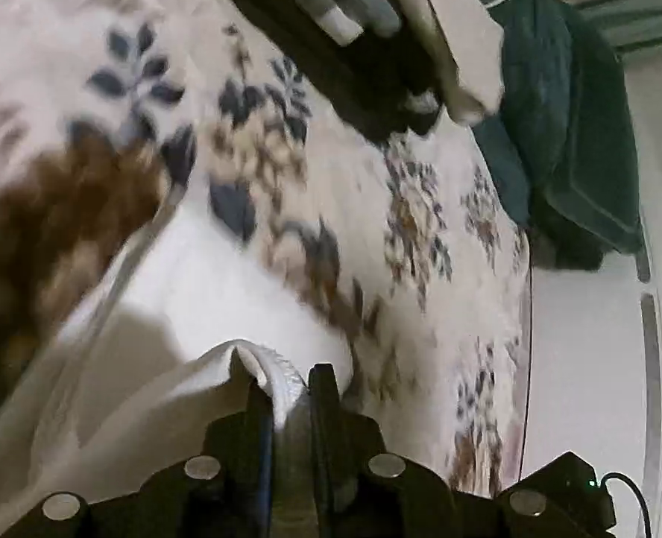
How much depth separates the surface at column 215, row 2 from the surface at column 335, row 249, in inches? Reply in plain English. It's 3.4 in deeper.
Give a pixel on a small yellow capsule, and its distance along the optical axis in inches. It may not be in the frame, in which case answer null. null
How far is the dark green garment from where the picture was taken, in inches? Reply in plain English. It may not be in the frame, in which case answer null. Depth: 30.2 in.
